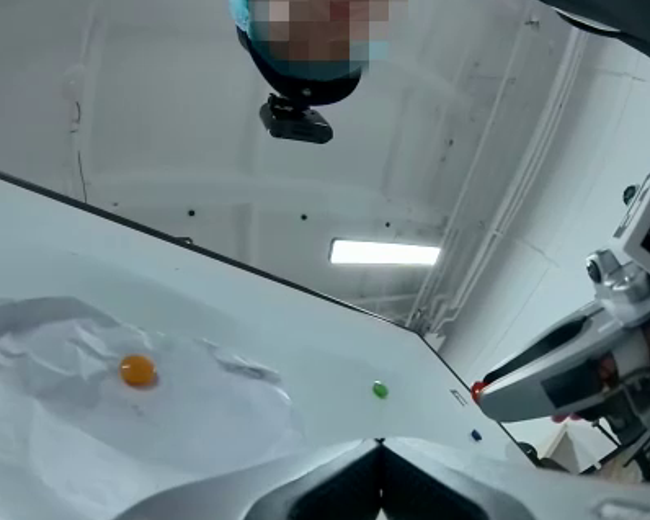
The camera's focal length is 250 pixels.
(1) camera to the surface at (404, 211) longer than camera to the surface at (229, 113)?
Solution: yes
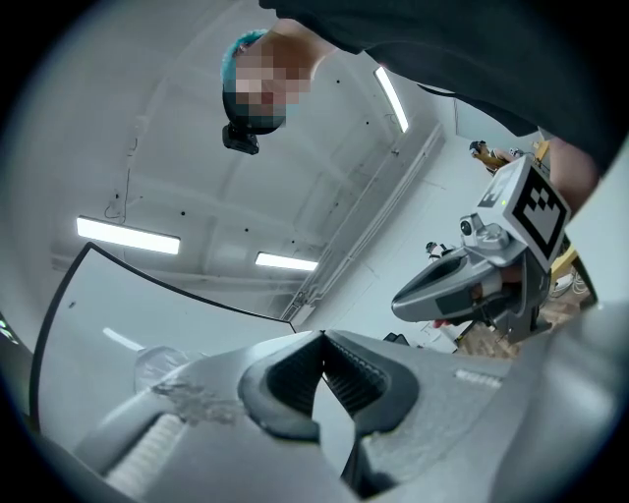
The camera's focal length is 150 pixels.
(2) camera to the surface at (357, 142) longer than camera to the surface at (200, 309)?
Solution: yes
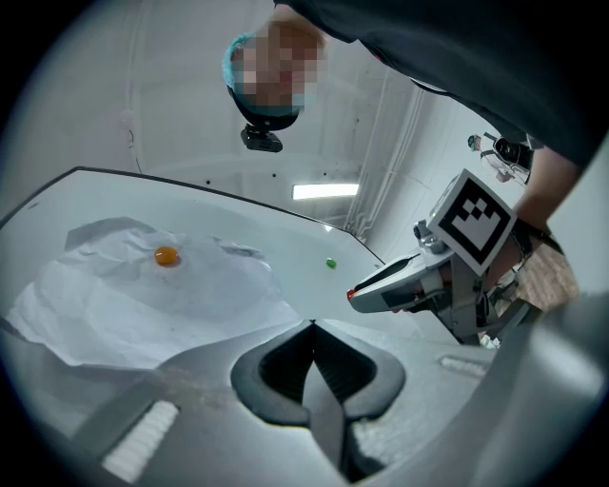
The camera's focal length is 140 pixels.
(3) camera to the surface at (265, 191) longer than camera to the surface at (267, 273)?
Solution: yes
